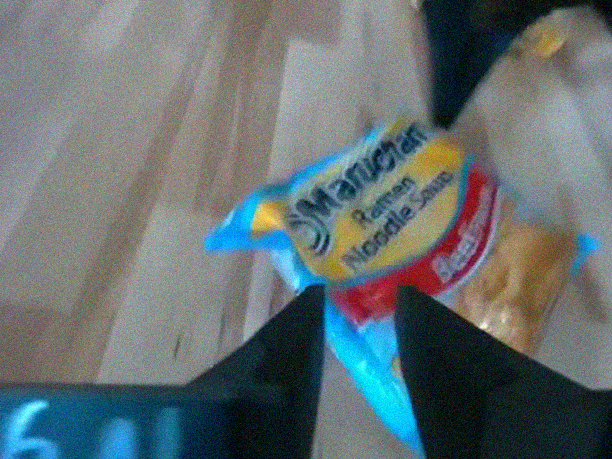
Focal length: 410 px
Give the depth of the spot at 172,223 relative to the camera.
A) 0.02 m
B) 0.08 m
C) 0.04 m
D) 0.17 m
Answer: D
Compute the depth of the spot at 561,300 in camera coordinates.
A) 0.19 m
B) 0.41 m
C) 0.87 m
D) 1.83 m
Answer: A
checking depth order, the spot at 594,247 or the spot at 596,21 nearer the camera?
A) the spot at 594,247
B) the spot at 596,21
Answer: A
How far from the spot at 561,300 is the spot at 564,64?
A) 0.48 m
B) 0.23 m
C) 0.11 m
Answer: B
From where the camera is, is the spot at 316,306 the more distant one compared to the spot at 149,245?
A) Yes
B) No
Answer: B
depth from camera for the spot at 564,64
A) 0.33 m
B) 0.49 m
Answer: A
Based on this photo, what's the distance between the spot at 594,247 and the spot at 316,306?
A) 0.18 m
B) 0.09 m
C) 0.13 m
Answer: A
